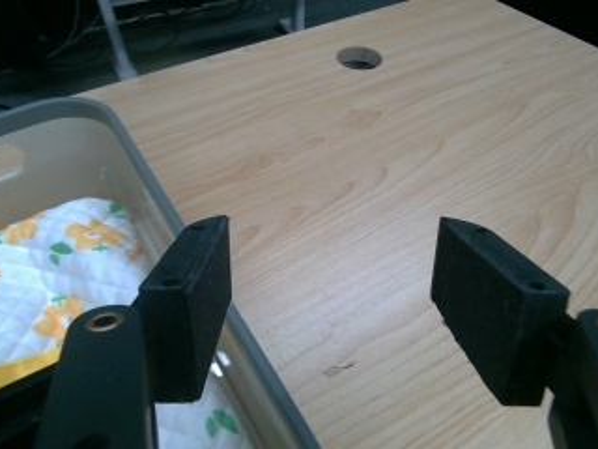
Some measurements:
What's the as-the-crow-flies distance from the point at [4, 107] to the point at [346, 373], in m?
1.659 m
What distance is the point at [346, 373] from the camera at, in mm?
226 mm
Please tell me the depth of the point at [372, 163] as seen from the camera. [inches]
13.2 in
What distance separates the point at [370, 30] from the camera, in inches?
18.9 in
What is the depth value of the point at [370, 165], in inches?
13.1 in
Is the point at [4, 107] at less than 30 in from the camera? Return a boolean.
false
